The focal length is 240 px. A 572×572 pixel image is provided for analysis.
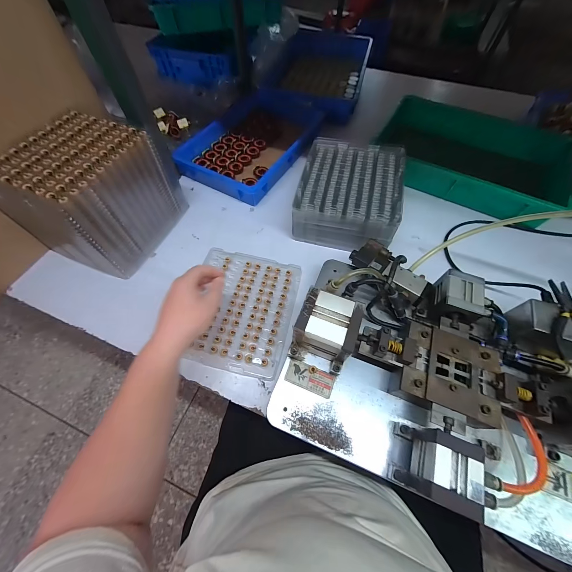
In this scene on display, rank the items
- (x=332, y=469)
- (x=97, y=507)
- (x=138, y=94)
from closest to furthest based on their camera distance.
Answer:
1. (x=97, y=507)
2. (x=332, y=469)
3. (x=138, y=94)

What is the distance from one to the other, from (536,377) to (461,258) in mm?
250

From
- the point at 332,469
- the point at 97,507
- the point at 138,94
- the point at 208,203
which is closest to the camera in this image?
the point at 97,507

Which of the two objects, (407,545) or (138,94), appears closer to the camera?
(407,545)

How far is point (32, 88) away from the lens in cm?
42.1

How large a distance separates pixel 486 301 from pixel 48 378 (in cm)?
154.9

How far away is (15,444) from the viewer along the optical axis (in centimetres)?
92.5

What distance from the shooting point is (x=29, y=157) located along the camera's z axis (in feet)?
1.329

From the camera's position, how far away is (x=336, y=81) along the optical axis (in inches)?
34.23

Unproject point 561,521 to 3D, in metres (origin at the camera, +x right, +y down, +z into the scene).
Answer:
(0.327, 0.279, 0.289)

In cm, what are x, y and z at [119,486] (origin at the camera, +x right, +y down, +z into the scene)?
(-16.9, 20.4, 24.7)

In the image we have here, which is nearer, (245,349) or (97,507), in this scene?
(97,507)

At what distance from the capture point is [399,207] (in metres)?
0.464

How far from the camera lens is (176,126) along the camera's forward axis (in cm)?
66.9

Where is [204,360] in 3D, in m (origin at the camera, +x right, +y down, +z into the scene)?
(-0.138, 0.125, 0.411)

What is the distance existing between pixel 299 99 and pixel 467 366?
32.47 inches

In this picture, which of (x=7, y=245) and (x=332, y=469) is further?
(x=7, y=245)

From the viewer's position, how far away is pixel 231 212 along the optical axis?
23.42 inches

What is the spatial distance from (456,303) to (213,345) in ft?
1.268

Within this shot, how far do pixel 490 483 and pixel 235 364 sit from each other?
0.352 metres

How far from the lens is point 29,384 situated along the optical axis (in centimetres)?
104.2

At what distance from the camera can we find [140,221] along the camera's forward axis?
49.5 cm

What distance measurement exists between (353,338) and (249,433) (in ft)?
1.234
